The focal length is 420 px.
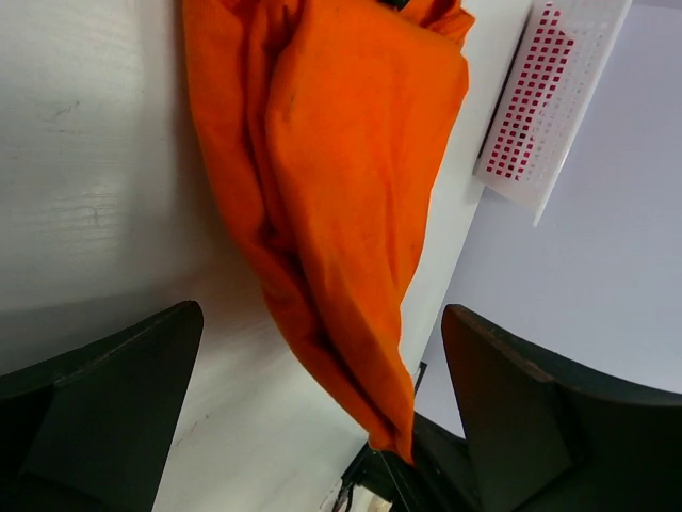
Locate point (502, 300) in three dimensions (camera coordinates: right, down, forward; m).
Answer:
(0.333, 0.075, 0.831)

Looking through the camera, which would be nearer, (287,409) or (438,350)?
(287,409)

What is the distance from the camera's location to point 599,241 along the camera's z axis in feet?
2.420

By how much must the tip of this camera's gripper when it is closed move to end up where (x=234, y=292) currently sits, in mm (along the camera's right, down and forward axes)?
(-38, -4, 29)

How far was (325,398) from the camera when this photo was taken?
36.1cm

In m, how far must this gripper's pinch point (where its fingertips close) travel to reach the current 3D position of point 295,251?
0.024

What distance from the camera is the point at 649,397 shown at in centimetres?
6.2

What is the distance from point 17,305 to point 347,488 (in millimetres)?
601

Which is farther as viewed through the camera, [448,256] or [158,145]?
[448,256]

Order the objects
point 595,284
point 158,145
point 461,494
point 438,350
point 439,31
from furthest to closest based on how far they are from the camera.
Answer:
point 438,350
point 595,284
point 439,31
point 461,494
point 158,145

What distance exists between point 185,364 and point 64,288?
0.045 meters

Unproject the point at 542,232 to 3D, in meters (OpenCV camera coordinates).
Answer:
(0.387, -0.058, 0.775)

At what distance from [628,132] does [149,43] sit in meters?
0.810

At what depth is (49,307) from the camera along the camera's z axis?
0.105 metres

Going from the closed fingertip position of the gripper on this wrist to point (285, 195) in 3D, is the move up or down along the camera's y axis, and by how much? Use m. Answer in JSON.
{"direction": "up", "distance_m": 0.038}

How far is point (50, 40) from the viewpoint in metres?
0.084

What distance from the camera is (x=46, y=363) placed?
0.088m

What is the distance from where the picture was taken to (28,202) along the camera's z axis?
92mm

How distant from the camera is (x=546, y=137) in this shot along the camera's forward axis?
514mm

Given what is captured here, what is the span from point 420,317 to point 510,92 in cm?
34.9

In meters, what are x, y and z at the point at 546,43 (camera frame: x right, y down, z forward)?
(0.257, -0.269, 0.505)

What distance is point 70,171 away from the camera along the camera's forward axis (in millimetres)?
97

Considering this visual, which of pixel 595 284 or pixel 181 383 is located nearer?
pixel 181 383

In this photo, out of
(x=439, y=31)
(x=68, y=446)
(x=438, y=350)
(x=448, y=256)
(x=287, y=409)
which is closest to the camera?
(x=68, y=446)

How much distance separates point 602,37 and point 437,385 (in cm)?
70.6

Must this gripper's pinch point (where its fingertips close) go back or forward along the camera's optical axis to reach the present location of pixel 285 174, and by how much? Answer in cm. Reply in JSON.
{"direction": "back", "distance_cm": 2.0}

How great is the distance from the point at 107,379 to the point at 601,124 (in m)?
0.834
